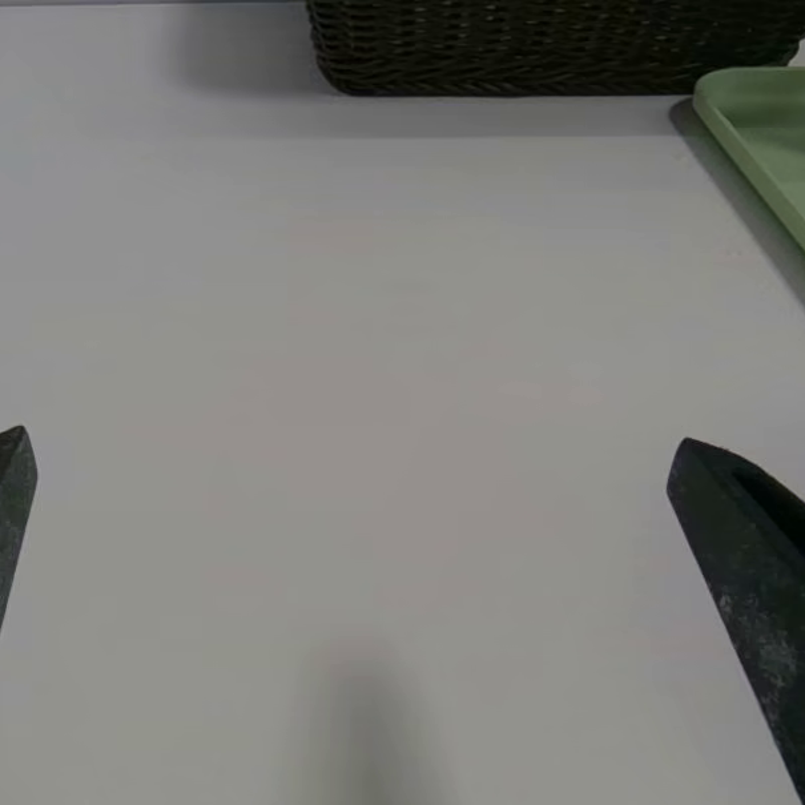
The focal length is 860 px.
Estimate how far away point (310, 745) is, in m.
0.186
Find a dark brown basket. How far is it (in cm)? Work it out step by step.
Location: (426, 48)
Edge pixels: (317, 47), (796, 47)
Apparent span = 796 - 317 = 479 px
Real span: about 23.3 cm
Depth = focal length * real span / apparent span = 860 * 23.3 / 479 = 41.8 cm
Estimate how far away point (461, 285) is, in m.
0.312
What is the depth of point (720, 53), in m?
0.414
